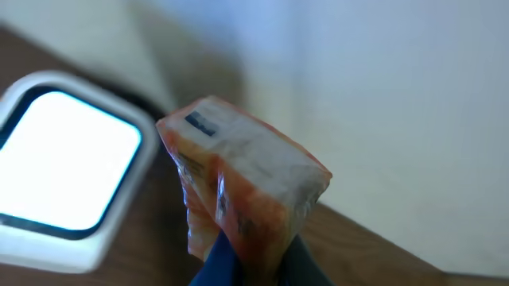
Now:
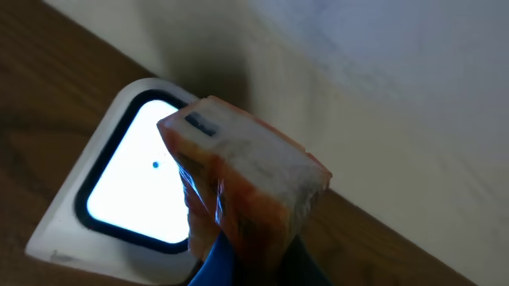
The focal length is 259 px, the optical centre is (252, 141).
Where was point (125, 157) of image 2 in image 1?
[19, 147]
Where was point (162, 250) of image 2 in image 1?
[67, 237]
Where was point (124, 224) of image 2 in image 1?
[21, 212]
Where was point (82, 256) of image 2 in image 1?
out of view
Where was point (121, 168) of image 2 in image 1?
[15, 157]
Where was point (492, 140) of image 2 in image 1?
[403, 124]
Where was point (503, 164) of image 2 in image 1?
[419, 147]
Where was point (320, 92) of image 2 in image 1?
[240, 81]
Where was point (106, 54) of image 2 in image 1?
[30, 48]
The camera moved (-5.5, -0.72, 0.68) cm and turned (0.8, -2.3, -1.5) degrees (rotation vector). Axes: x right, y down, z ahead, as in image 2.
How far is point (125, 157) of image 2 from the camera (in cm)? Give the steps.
Match in image 1: (19, 147)
Lens distortion: small
Corrected for the turn = (19, 147) rotated by (-0.8, 2.3, 1.5) degrees = (37, 145)
Shift in x = 37 - 125 = -88 px
Pixels from centre = 37 - 252 = -215 px
Depth = (focal length * move right - pixels from centre * move ahead) / shift = (259 * (-5.5) - (-215) * 0.68) / (-88) = (-1424.5 - (-146.2)) / (-88) = -1278.3 / (-88) = 14.5 cm
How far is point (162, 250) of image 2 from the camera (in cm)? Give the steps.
Match in image 1: (67, 237)
Lens distortion: small
Corrected for the turn = (67, 237) rotated by (-0.8, 2.3, 1.5) degrees = (79, 234)
Shift in x = 79 - 162 = -83 px
Pixels from centre = 79 - 252 = -173 px
Depth = (focal length * move right - pixels from centre * move ahead) / shift = (259 * (-5.5) - (-173) * 0.68) / (-83) = (-1424.5 - (-117.64)) / (-83) = -1306.86 / (-83) = 15.7 cm
